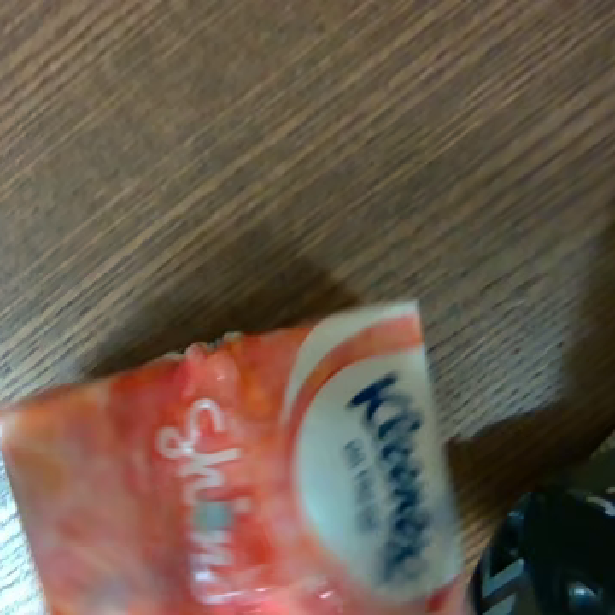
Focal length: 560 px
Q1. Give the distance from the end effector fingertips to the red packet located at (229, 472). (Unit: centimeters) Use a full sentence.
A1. The red packet located at (229, 472) is located 1.3 cm from the end effector's fingertips.

